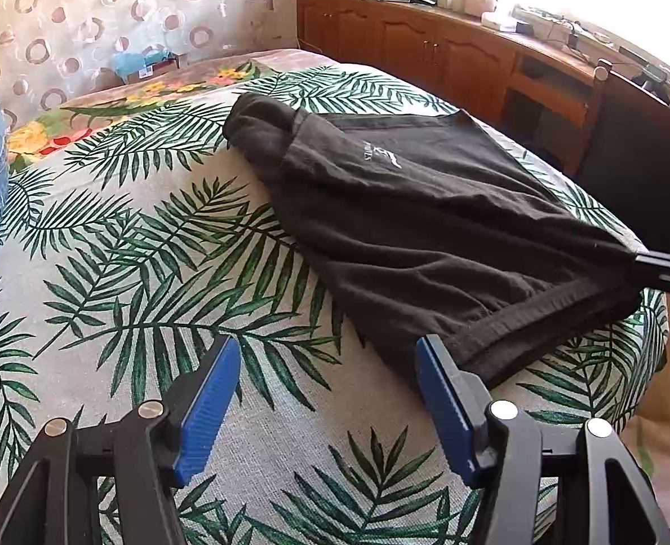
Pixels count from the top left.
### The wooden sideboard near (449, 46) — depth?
Around 1114 mm.

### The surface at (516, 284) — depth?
Around 156 mm.

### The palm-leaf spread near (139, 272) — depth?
Around 180 mm.

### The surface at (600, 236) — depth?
Around 168 mm.

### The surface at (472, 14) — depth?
Around 1147 mm.

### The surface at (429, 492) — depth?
Around 116 mm.

